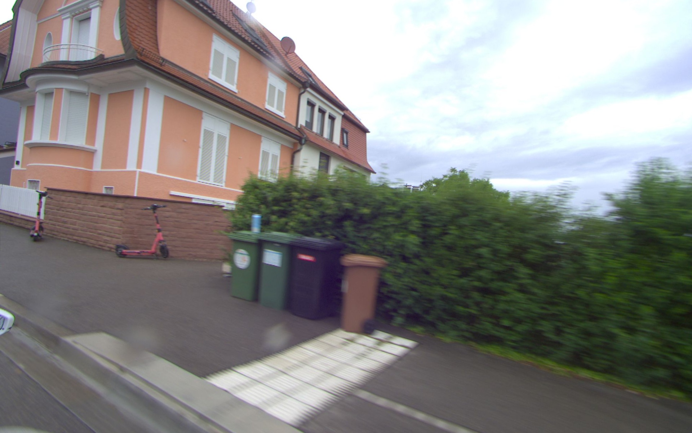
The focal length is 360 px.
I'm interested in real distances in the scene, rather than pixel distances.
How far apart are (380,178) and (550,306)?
110 inches

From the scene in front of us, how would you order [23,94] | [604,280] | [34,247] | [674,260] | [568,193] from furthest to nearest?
[23,94] > [34,247] > [568,193] > [604,280] > [674,260]

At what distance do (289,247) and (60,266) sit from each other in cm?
486

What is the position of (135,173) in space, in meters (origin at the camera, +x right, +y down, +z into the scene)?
(-7.01, -1.67, 11.78)

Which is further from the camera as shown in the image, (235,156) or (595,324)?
(235,156)

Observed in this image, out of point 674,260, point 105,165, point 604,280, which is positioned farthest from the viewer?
point 105,165

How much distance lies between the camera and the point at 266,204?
6281mm

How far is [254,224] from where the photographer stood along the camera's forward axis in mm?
5771

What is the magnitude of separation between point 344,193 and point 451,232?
5.77ft

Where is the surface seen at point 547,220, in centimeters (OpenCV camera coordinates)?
(262, -7, 467)

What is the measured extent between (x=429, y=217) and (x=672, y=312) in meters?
2.73

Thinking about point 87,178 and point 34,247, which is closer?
point 34,247

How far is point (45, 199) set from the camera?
35.1ft

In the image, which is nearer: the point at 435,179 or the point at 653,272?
the point at 653,272

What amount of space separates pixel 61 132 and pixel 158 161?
12.6 feet

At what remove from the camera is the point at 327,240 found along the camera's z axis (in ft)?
18.2

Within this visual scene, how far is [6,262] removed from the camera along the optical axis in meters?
6.51

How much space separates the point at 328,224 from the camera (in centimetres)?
552

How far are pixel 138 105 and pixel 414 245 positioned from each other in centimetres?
1151

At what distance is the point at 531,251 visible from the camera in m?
4.44

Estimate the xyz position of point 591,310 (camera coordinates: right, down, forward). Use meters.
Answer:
(2.83, 0.94, 4.13)

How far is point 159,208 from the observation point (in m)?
8.84

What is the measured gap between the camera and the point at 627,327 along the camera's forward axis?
12.9ft
